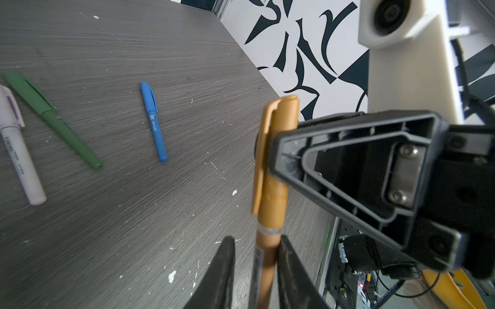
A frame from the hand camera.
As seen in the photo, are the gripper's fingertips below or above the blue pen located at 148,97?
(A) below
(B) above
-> (A) below
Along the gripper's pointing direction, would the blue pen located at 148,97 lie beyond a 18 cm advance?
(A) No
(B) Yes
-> (B) Yes
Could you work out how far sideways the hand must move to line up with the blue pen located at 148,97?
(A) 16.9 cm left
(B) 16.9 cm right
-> (A) 16.9 cm left
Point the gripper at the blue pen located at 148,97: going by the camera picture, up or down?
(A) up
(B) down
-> (A) up
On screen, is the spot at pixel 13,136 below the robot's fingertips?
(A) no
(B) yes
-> (A) no
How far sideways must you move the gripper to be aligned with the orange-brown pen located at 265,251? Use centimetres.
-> 0.6 cm right.
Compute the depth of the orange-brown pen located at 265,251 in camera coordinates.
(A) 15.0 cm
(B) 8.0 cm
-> (B) 8.0 cm
